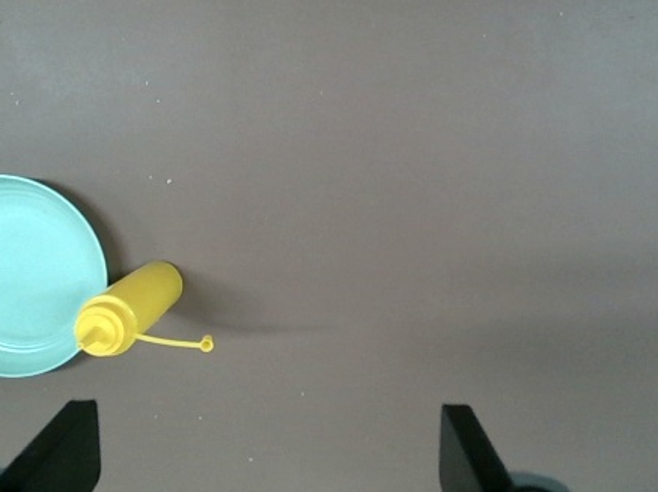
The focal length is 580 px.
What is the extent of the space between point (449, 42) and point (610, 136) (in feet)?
0.574

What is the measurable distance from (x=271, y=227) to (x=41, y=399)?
0.298 meters

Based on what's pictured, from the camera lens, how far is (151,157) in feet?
1.806

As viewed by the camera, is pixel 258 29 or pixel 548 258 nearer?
pixel 258 29

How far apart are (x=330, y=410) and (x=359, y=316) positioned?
0.101 m

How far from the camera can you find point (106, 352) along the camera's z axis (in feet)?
1.412

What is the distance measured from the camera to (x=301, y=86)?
537 millimetres

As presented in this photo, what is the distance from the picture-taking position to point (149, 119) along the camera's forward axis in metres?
0.544

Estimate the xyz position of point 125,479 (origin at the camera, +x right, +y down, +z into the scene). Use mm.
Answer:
(-210, 240, 611)

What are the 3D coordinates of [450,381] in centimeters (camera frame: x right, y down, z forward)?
(12.0, 13.3, 58.7)

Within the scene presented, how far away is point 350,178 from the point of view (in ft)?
1.810

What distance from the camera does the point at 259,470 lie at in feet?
1.993

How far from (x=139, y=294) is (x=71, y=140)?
194 millimetres

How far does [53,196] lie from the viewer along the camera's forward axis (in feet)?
1.762

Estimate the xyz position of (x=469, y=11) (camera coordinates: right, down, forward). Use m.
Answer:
(0.129, -0.216, 0.525)

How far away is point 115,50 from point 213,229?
0.634 ft

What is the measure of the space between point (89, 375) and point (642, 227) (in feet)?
1.841

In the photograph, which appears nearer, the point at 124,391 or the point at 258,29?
the point at 258,29

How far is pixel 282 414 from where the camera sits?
0.596 m

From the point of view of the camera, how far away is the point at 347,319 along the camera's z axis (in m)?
0.577

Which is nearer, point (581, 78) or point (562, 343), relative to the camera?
point (581, 78)
